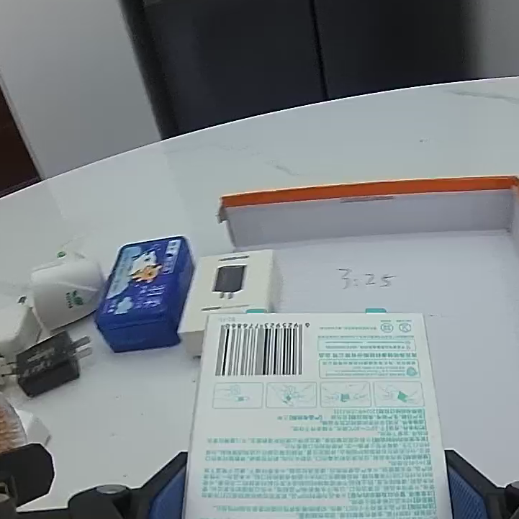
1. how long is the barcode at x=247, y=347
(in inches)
0.9 in
